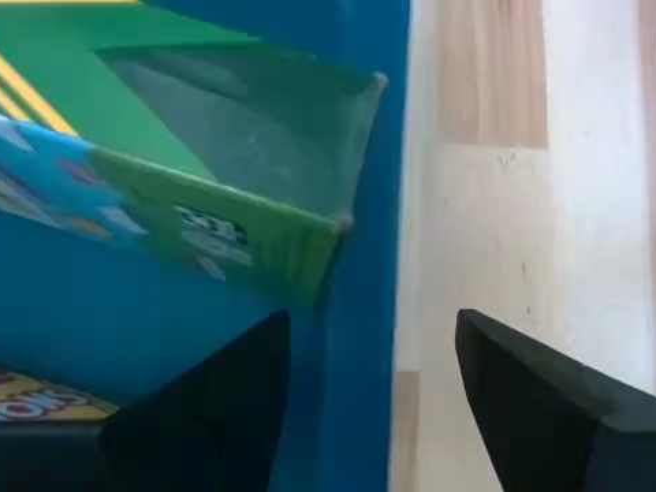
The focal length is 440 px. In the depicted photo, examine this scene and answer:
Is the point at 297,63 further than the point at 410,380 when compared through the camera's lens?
No

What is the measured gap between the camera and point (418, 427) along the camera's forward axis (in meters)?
0.130

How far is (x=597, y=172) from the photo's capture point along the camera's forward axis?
145 mm

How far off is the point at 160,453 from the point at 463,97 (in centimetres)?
14.0

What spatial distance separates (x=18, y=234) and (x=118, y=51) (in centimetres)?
9.1

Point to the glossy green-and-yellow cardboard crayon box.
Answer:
(144,151)

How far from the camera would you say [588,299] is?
0.453ft

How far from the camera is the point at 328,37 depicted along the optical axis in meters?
0.147

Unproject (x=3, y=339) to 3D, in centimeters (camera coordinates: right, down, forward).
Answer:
(-9.3, 2.7, 12.8)

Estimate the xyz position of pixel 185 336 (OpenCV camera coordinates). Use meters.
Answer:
(-0.042, 0.027, 0.130)

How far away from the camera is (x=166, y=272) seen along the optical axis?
0.433ft

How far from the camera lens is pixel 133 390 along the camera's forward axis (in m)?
0.127

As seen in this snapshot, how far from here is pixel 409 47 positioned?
14.9 centimetres

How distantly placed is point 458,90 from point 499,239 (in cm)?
5.2

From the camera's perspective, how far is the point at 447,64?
14.9 cm

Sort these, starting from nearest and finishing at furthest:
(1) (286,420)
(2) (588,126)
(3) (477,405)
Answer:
(3) (477,405)
(1) (286,420)
(2) (588,126)

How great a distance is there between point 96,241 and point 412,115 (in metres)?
0.106
